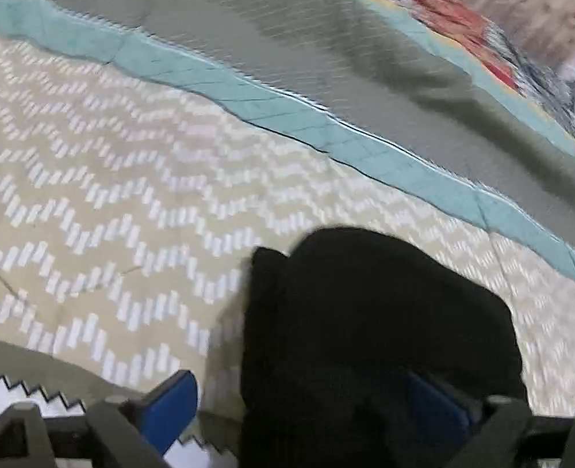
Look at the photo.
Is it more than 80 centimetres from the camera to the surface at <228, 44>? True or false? False
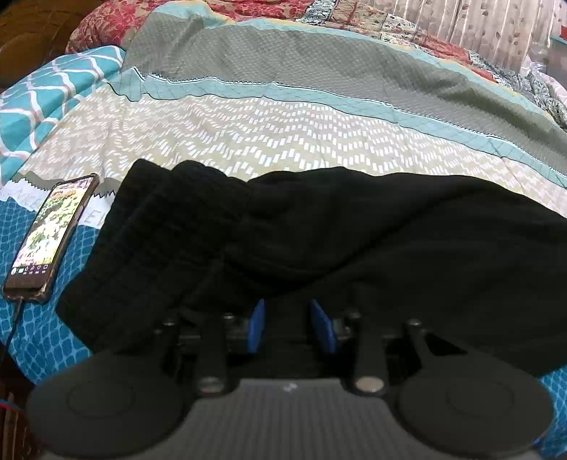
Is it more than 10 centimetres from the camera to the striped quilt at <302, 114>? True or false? True
